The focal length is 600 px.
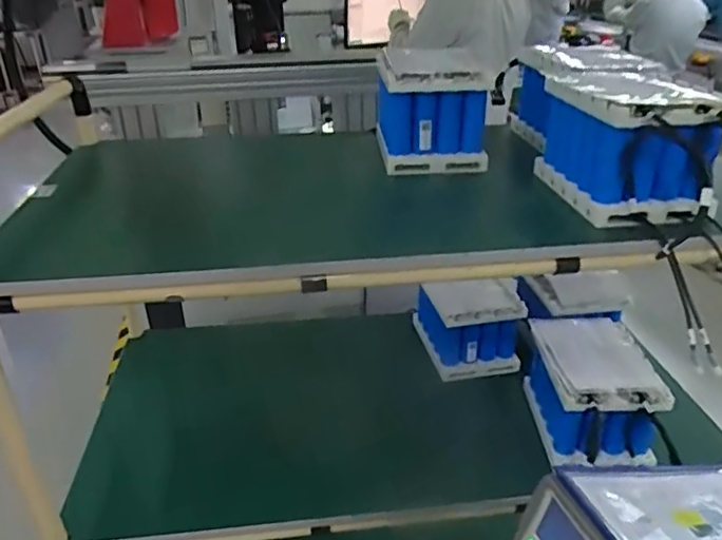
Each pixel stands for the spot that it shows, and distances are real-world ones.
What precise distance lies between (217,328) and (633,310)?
926 millimetres

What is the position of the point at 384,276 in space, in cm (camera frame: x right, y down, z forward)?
(3.0, 0.9, 75.8)

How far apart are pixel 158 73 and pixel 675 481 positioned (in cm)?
125.6

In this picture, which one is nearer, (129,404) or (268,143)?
(268,143)

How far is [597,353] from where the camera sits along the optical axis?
1.050 metres

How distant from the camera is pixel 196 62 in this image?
1329 mm

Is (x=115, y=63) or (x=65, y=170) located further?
(x=115, y=63)

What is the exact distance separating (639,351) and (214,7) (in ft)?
4.426

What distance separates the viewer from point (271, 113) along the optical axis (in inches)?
57.79

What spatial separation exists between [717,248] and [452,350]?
55.7 cm

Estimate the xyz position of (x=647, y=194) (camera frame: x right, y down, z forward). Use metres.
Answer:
(0.391, -0.103, 0.815)

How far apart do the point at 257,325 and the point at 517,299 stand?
61.6 centimetres

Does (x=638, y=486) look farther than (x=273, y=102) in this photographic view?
No

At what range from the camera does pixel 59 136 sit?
5.762 feet

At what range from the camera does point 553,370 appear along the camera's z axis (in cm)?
106.3

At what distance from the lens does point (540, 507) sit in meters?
0.632

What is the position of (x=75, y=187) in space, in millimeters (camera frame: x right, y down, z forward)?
(-496, -144, 1038)

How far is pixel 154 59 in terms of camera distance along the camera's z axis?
51.59 inches

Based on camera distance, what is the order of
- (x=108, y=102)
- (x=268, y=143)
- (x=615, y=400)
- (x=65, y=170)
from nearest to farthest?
(x=615, y=400) → (x=65, y=170) → (x=268, y=143) → (x=108, y=102)

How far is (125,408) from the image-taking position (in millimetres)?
1444

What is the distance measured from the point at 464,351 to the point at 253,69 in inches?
30.94

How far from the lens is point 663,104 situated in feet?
2.415

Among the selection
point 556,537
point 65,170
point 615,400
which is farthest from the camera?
point 65,170
